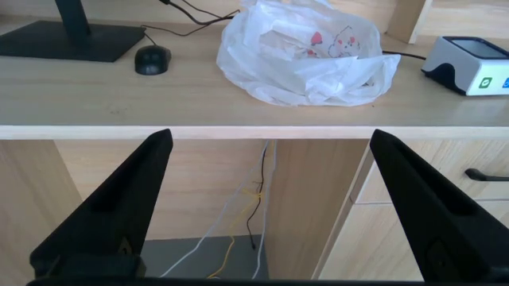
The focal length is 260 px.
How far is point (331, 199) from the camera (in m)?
0.488
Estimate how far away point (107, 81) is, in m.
0.386
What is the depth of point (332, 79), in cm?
26.5
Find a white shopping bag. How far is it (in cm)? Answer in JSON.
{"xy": [306, 52], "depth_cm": 52.6}
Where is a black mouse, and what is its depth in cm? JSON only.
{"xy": [151, 59], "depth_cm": 41.1}
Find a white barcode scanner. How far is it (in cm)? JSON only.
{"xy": [469, 65], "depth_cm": 40.6}
